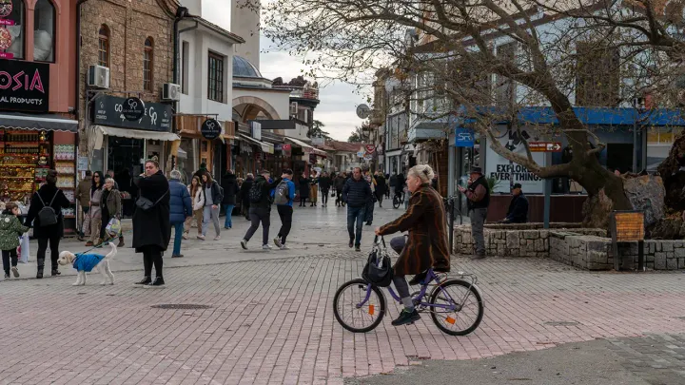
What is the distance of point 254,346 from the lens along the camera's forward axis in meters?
8.59

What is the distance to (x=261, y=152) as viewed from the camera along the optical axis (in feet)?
153

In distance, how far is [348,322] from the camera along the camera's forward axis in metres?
9.42

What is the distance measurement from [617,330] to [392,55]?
29.7 feet

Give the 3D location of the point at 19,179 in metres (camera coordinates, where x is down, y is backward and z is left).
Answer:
(-0.32, -23.00, 7.75)

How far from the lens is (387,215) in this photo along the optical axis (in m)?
35.8

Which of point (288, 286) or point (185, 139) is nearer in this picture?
point (288, 286)

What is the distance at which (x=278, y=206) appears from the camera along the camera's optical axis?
20312 mm

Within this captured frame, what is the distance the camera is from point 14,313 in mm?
10547

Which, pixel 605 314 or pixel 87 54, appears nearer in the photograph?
pixel 605 314

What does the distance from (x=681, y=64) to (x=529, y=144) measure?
3406mm

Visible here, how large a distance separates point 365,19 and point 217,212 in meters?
8.17

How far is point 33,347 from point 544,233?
11645 mm

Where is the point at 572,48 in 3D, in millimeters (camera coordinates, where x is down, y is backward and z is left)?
(-2640, -17500, -4194)

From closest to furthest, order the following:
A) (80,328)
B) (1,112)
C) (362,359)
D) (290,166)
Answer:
(362,359)
(80,328)
(1,112)
(290,166)

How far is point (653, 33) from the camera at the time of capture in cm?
1560

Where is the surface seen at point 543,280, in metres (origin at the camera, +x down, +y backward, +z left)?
(1.33, -14.37, -3.02)

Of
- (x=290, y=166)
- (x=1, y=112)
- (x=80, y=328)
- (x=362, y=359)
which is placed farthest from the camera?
(x=290, y=166)

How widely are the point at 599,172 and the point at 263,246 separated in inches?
277

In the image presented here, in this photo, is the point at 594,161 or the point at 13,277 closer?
the point at 13,277

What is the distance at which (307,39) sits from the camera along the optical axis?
17422mm

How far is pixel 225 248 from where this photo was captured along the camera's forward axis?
67.1ft

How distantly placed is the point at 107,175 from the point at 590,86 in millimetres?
11086
